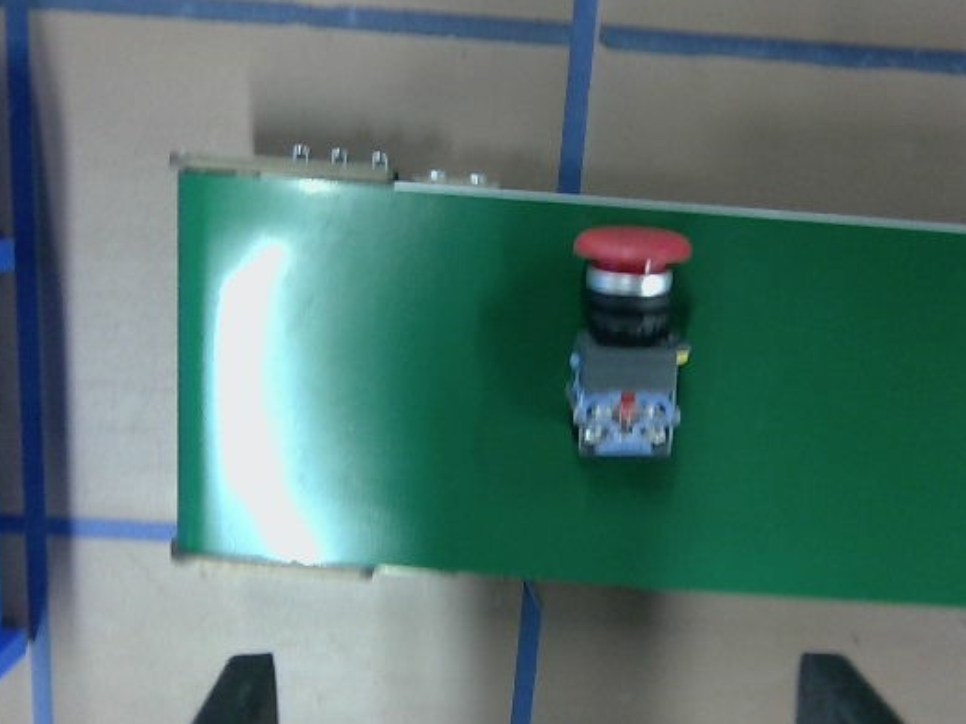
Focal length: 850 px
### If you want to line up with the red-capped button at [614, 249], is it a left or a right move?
right

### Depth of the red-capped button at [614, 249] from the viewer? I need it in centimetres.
29.9 centimeters

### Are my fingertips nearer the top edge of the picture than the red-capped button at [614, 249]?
no

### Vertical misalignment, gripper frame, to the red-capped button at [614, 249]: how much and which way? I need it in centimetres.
8.1 centimeters up

